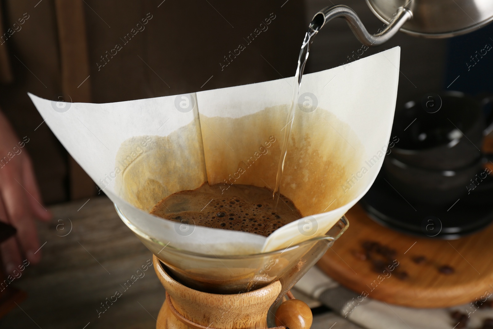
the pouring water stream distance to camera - 336 mm
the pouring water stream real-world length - 107 mm
